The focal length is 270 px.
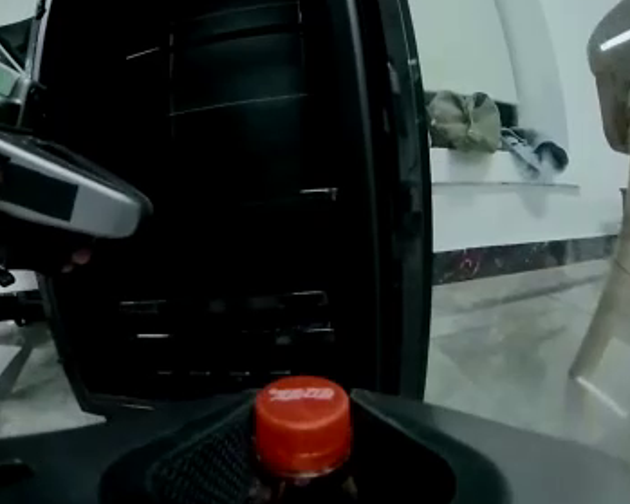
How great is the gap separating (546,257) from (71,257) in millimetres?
1204

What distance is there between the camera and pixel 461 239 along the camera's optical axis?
77.7cm

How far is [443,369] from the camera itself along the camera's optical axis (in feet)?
1.36

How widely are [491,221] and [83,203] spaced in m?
0.95

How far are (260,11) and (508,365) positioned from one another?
82.5 cm

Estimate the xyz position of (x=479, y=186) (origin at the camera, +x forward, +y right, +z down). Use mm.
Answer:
(757, 502, -200)

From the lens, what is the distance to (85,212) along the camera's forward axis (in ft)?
0.36

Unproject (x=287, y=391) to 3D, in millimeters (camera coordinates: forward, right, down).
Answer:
(91, -10, 50)

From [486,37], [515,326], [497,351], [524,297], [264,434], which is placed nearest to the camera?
[264,434]

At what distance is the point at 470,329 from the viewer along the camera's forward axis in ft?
1.70

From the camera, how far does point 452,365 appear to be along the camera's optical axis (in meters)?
0.42

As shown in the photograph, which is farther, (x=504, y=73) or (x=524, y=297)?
(x=504, y=73)

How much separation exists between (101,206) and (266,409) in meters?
0.12

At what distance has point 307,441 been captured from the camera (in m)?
0.08

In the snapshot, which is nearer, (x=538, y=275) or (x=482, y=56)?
(x=538, y=275)

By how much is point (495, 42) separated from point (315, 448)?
4.794 ft

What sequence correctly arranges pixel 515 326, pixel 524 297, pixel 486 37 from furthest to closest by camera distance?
pixel 486 37, pixel 524 297, pixel 515 326

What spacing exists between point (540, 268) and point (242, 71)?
1.08 meters

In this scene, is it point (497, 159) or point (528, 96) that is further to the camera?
point (528, 96)

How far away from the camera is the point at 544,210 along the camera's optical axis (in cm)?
79.9

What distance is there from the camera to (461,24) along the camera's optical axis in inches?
33.54

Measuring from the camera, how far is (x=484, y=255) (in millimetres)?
791

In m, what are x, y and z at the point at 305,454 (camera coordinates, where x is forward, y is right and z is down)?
(0.077, -0.002, 0.066)
